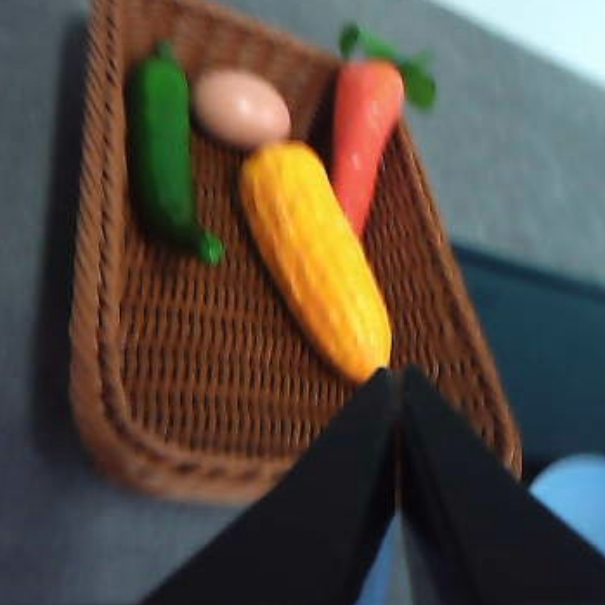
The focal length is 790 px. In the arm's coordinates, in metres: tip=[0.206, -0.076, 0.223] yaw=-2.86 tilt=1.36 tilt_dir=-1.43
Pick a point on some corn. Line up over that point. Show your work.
Corn: pixel (318, 255)
Going straight down, the gripper lands: below the image
Error right in the image ≈ 0.044 m
Error up in the image ≈ 0.212 m
Image right, in the arm's axes = (cos(yaw), sin(yaw)) = (cos(-2.86), sin(-2.86)) = (-0.961, -0.278)
Image up, in the arm's axes = (-sin(yaw), cos(yaw)) = (0.278, -0.961)
Move = error right · image right + error up · image up = 0.044 · (-0.961, -0.278) + 0.212 · (0.278, -0.961) = (0.017, -0.216) m
Goal = tip + move = (0.206, -0.076) + (0.017, -0.216) = (0.223, -0.292) m
Distance to move = √(0.017² + (-0.216)²) = 0.217 m
Already lined up (within 0.02 m)? 0.217 ≥ 0.02, so no
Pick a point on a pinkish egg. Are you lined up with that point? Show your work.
Pinkish egg: pixel (241, 104)
Going straight down, the gripper lands: below the image
Error right in the image ≈ -0.014 m
Error up in the image ≈ 0.306 m
Image right, in the arm's axes = (cos(yaw), sin(yaw)) = (cos(-2.86), sin(-2.86)) = (-0.961, -0.278)
Image up, in the arm's axes = (-sin(yaw), cos(yaw)) = (0.278, -0.961)
Move = error right · image right + error up · image up = -0.014 · (-0.961, -0.278) + 0.306 · (0.278, -0.961) = (0.099, -0.290) m
Goal = tip + move = (0.206, -0.076) + (0.099, -0.290) = (0.305, -0.366) m
Distance to move = √(0.099² + (-0.290)²) = 0.306 m
Lined up (within 0.02 m)? 0.306 ≥ 0.02, so no
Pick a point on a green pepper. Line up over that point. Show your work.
Green pepper: pixel (163, 149)
Going straight down, the gripper lands: below the image
Error right in the image ≈ -0.041 m
Error up in the image ≈ 0.248 m
Image right, in the arm's axes = (cos(yaw), sin(yaw)) = (cos(-2.86), sin(-2.86)) = (-0.961, -0.278)
Image up, in the arm's axes = (-sin(yaw), cos(yaw)) = (0.278, -0.961)
Move = error right · image right + error up · image up = -0.041 · (-0.961, -0.278) + 0.248 · (0.278, -0.961) = (0.108, -0.227) m
Goal = tip + move = (0.206, -0.076) + (0.108, -0.227) = (0.314, -0.303) m
Distance to move = √(0.108² + (-0.227)²) = 0.251 m
Already lined up (within 0.02 m)? 0.251 ≥ 0.02, so no
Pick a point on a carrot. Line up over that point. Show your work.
Carrot: pixel (364, 129)
Going straight down, the gripper lands: below the image
Error right in the image ≈ 0.055 m
Error up in the image ≈ 0.316 m
Image right, in the arm's axes = (cos(yaw), sin(yaw)) = (cos(-2.86), sin(-2.86)) = (-0.961, -0.278)
Image up, in the arm's axes = (-sin(yaw), cos(yaw)) = (0.278, -0.961)
Move = error right · image right + error up · image up = 0.055 · (-0.961, -0.278) + 0.316 · (0.278, -0.961) = (0.035, -0.319) m
Goal = tip + move = (0.206, -0.076) + (0.035, -0.319) = (0.241, -0.395) m
Distance to move = √(0.035² + (-0.319)²) = 0.321 m
Already lined up (within 0.02 m)? 0.321 ≥ 0.02, so no
